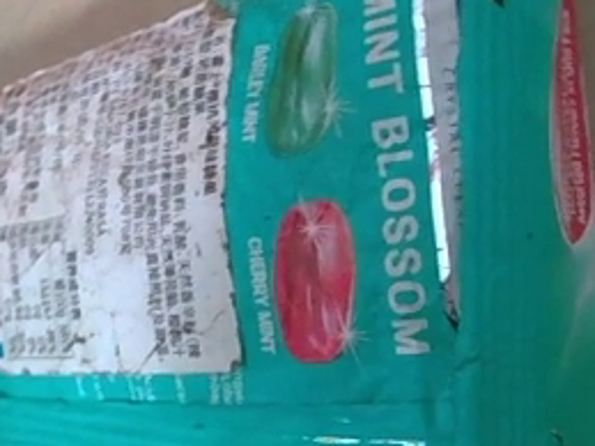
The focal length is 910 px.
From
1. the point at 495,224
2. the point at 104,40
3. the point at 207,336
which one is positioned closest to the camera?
the point at 495,224

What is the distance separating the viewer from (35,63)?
0.621 feet

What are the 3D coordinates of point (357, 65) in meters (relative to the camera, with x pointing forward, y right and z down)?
(0.092, 0.006, -0.016)

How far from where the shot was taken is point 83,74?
5.16 inches

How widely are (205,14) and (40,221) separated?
4.1cm

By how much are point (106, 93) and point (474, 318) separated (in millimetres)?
65

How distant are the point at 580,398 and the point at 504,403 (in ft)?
0.037

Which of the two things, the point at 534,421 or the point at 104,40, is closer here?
the point at 534,421

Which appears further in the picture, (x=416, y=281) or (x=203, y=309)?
(x=203, y=309)

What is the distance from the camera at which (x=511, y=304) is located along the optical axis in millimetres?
85

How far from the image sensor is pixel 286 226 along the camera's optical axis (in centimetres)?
9.9

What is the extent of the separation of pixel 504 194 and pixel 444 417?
22 millimetres

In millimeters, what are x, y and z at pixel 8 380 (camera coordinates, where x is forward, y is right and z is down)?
(139, -44, 24)

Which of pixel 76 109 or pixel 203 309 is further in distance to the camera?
pixel 76 109

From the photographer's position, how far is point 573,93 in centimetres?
8.8

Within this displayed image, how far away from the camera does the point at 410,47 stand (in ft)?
0.286

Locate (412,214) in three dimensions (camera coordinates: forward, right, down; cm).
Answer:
(8.7, 1.1, -0.1)

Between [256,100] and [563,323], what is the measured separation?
0.042 meters

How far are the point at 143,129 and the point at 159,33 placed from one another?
0.014 metres

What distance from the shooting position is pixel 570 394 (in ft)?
0.296

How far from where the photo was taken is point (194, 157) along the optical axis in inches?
4.33

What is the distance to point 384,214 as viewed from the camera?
0.293 ft

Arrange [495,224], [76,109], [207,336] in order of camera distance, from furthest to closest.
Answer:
[76,109] → [207,336] → [495,224]
